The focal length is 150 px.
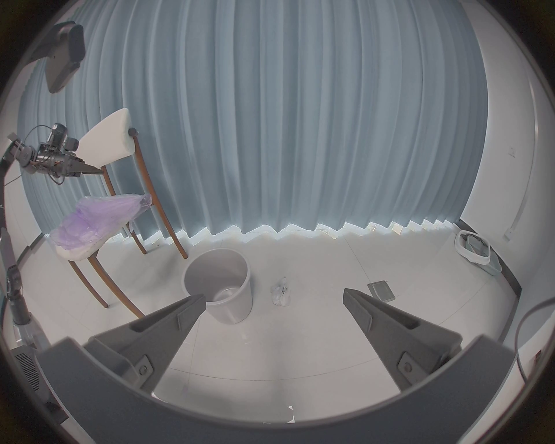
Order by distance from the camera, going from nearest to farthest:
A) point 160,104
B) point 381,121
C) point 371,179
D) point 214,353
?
point 214,353 → point 160,104 → point 381,121 → point 371,179

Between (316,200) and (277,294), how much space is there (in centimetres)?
53.2

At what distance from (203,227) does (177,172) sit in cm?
40.1

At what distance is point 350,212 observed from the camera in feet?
2.990

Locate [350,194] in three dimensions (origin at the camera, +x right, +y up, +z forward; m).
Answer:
(0.434, 0.162, 0.813)

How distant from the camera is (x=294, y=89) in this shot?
53.5 cm

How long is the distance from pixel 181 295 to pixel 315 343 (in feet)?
2.011

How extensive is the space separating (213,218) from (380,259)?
0.999 metres

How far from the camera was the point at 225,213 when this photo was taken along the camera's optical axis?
905mm

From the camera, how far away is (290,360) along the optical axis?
1.286ft

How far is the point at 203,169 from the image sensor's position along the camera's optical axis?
687mm

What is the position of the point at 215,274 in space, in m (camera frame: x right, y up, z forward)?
(-0.251, -0.212, 0.569)

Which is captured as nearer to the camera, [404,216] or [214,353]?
[214,353]

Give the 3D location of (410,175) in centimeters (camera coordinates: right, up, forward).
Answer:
(83.9, 29.6, 71.7)

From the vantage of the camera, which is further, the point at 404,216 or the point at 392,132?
the point at 404,216

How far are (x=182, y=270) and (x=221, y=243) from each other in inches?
10.91

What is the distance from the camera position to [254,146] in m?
0.695

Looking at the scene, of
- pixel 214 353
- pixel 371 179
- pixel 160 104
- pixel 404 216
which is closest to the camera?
pixel 214 353

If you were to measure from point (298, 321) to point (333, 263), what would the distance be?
35.2 centimetres

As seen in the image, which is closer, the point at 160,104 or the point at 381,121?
the point at 160,104

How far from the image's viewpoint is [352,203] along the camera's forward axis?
0.864 m

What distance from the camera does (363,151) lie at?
68.5 cm

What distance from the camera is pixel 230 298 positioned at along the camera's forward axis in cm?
38.0
